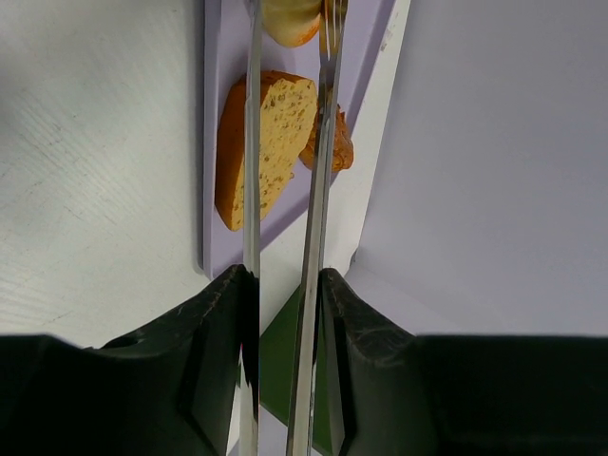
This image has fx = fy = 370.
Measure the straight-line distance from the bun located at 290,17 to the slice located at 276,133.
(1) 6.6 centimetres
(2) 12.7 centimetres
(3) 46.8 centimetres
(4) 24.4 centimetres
(1) 6.6 centimetres
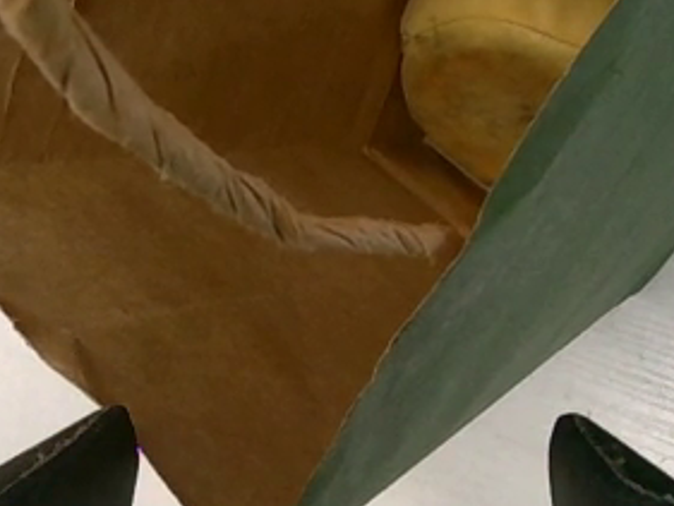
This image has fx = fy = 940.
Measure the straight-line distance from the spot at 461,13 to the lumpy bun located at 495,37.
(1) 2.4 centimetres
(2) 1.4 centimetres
(2) 1.4 centimetres
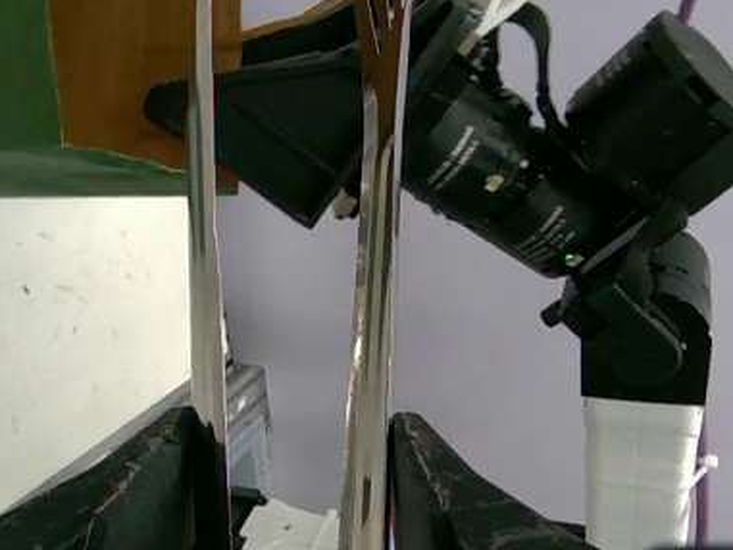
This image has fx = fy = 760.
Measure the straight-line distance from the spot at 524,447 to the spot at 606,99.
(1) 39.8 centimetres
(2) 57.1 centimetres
(2) 57.1 centimetres
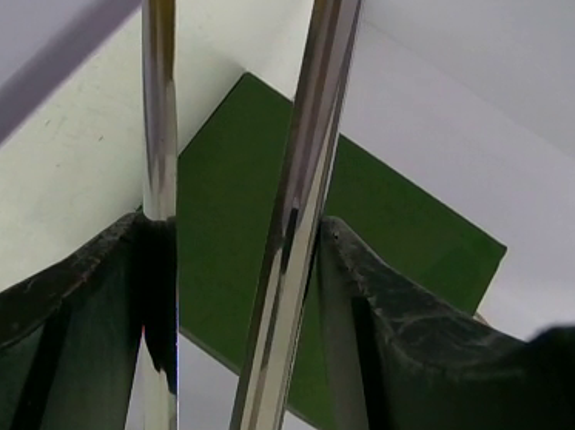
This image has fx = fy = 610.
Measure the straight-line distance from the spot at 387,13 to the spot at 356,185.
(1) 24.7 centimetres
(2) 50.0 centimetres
(2) 50.0 centimetres
